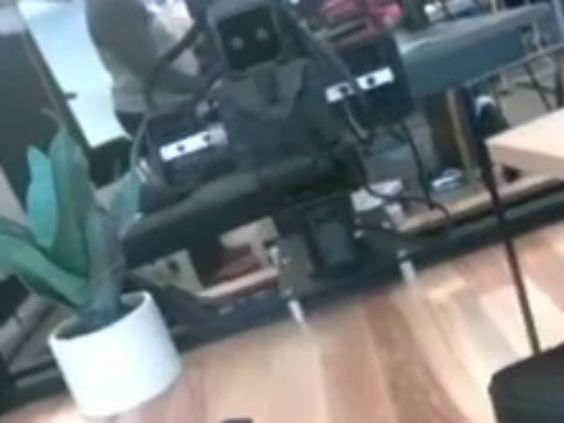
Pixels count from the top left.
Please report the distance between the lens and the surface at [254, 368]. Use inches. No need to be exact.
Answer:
26
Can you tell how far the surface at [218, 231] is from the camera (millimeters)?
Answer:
752
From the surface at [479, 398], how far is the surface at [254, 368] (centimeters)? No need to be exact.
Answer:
23
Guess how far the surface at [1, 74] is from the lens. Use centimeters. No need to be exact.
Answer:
474
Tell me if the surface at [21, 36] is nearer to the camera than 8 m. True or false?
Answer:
True.
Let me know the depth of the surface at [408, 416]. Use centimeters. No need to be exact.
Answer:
50
